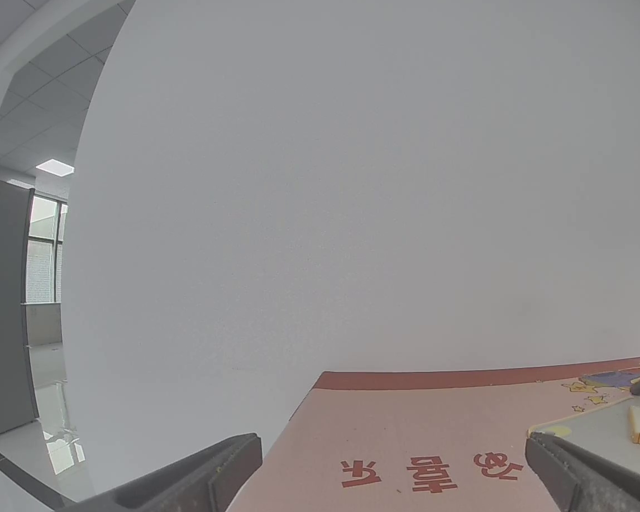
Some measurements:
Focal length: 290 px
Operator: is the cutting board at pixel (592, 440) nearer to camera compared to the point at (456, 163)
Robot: yes
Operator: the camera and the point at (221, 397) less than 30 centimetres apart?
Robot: no
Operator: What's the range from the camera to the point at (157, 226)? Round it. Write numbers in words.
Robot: seventy-two centimetres
